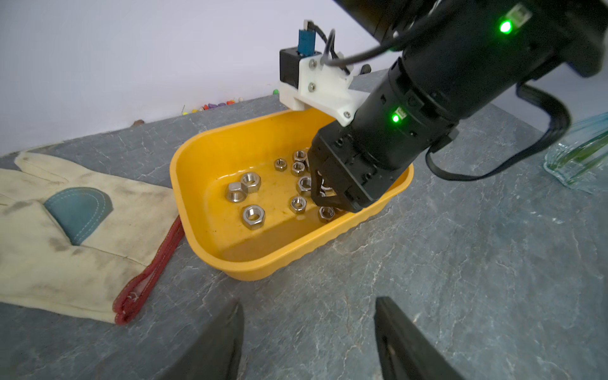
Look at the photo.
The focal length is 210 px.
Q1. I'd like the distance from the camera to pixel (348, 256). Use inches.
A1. 9.5 in

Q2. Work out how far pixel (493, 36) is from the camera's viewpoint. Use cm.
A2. 9.2 cm

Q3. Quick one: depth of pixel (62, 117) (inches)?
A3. 12.2 in

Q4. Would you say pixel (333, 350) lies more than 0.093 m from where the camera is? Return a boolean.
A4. true

